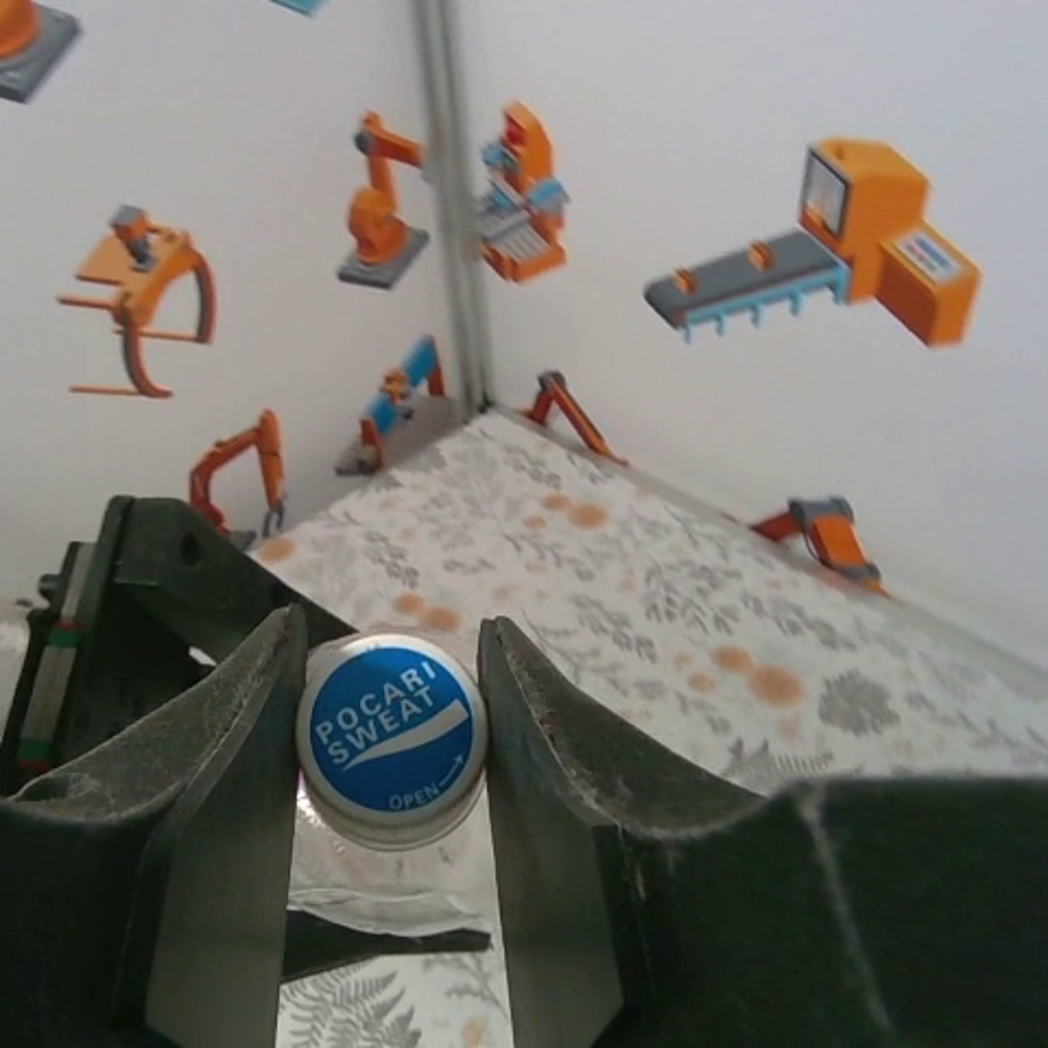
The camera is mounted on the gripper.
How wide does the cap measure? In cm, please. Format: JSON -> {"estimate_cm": 2.7}
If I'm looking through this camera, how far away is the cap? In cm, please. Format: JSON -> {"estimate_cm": 12.5}
